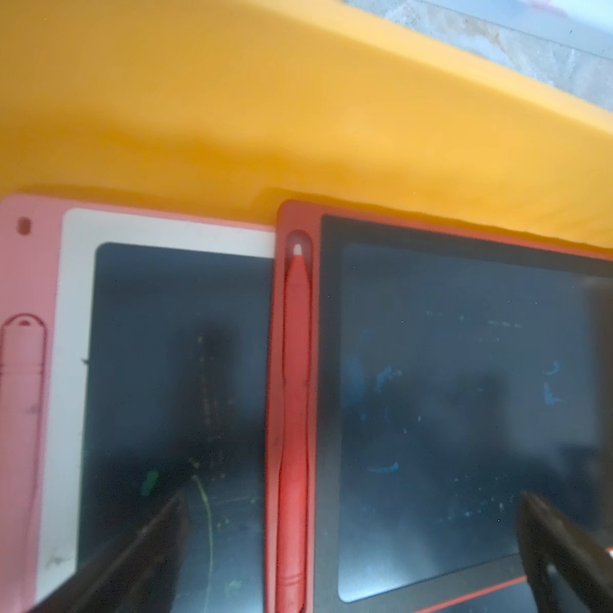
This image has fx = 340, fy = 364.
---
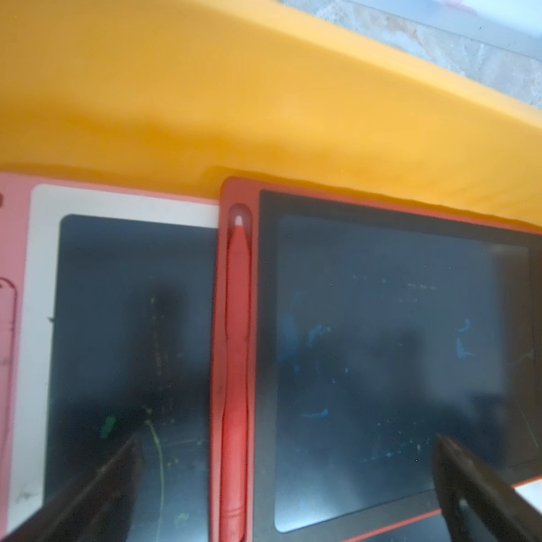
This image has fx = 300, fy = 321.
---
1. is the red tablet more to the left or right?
Right
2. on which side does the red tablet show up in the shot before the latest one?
Right
